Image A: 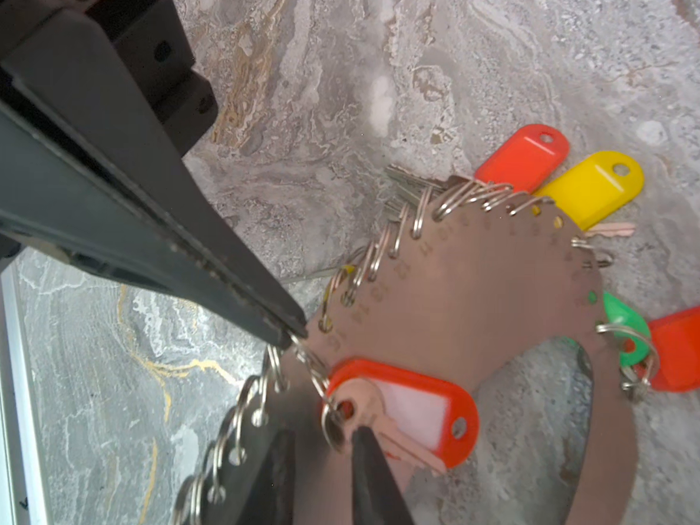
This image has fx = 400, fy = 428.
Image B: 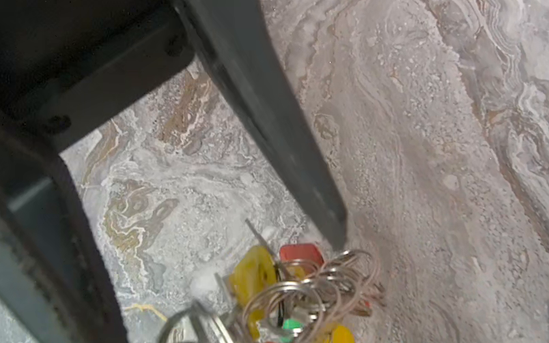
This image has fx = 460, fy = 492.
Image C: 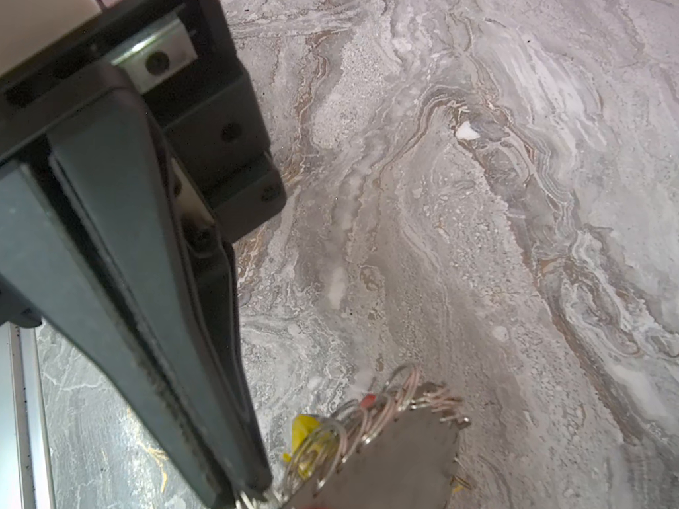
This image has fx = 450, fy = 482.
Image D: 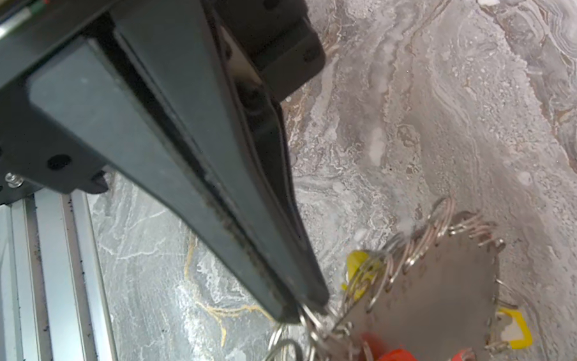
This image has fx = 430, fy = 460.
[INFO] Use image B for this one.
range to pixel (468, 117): 331 millimetres.
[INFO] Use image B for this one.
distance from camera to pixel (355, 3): 383 millimetres.
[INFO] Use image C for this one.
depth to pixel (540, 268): 334 millimetres.
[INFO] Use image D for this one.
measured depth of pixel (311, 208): 329 millimetres.
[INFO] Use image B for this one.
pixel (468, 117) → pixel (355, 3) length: 131 millimetres.
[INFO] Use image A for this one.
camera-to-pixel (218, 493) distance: 103 millimetres.
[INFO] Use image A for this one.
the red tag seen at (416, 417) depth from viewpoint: 119 millimetres.
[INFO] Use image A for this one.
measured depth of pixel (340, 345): 112 millimetres.
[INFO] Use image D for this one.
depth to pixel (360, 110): 355 millimetres.
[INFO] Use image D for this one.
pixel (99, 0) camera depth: 111 millimetres.
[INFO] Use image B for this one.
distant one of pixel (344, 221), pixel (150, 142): Pixel (150, 142).
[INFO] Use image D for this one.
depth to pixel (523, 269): 267 millimetres.
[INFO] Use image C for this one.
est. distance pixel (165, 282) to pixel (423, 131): 358 millimetres.
